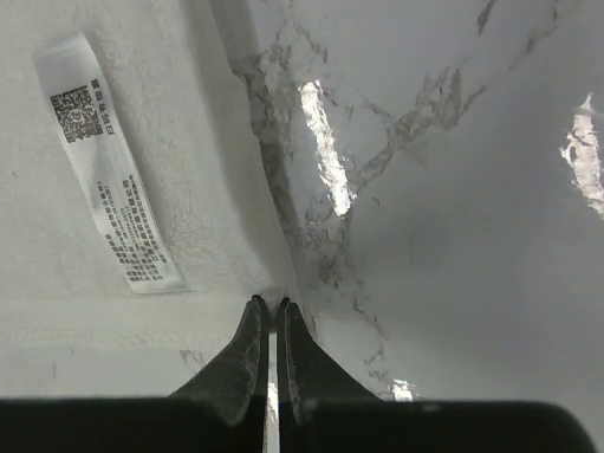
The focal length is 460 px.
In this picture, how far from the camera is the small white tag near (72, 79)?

About 14.8 cm.

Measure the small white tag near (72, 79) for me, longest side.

About 9.0 cm.

